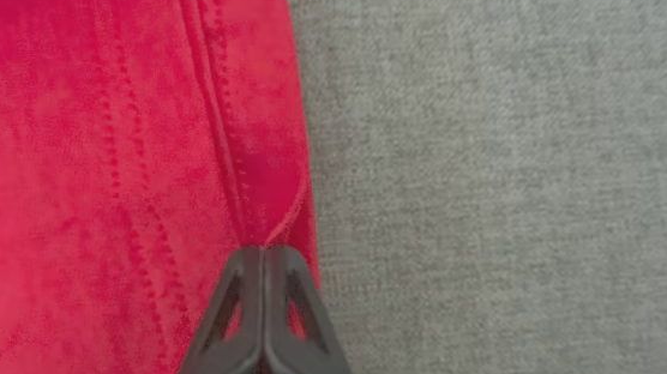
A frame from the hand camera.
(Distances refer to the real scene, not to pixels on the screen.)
Q1. Straight-line distance, the spot at pixel <358, 255> to the spot at pixel <222, 23>? Tell me briefly.
A1. That's roughly 0.048 metres.

Q2. What is the distance between the spot at pixel <395, 28> and the spot at pixel <553, 11>, measured point to point? Tell me briefly.
A2. It's about 0.028 metres.

Q3. What is the direct line distance between the spot at pixel <550, 342> and the spot at pixel <66, 266>? Tell me briefly.
A3. ~0.085 metres

Q4. The spot at pixel <66, 266> is how far from the camera? Tell me briefly.
A4. Close to 0.100 metres.

Q5. How far does the camera sit from the spot at pixel <358, 255>? Tell me briefly.
A5. That's 0.105 metres.

